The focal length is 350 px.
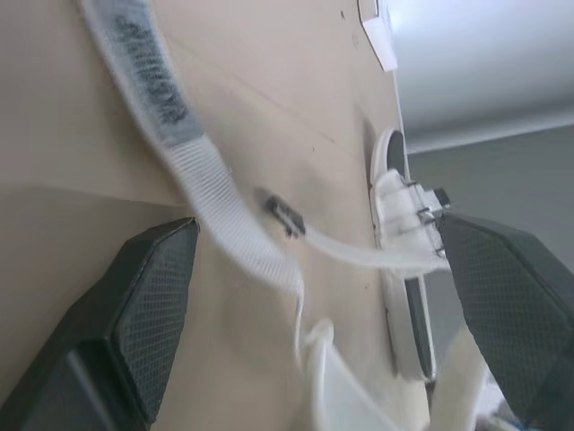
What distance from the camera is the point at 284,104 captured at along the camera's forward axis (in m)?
0.184

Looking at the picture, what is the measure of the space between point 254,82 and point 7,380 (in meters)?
0.133

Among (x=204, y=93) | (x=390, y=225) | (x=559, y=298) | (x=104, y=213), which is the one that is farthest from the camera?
(x=390, y=225)

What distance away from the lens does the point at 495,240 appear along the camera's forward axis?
0.075 meters

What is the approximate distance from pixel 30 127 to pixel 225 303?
0.219 feet

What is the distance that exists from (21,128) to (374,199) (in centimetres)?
30.4

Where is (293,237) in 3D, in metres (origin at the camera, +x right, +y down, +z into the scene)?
(0.001, 0.010, 0.161)

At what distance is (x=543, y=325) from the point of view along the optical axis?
2.47 inches

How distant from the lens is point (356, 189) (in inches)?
12.03

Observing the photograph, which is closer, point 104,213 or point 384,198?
point 104,213

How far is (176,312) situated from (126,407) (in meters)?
0.022

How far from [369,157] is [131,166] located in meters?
0.319

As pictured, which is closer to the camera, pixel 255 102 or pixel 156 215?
pixel 156 215

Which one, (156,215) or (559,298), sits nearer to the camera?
(559,298)

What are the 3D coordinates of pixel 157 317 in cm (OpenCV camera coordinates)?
(-2.7, 2.1, 7.0)

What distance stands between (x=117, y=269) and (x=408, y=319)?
0.318 meters

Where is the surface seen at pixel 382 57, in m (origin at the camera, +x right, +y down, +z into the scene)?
(0.135, -0.230, 0.519)

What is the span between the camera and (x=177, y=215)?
10.0 centimetres

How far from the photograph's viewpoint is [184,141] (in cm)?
10.2

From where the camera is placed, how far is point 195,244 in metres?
0.090

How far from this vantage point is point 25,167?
72 millimetres

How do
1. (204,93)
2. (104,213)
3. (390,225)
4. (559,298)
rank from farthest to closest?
(390,225) > (204,93) > (104,213) > (559,298)

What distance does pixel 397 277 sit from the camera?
1.106ft
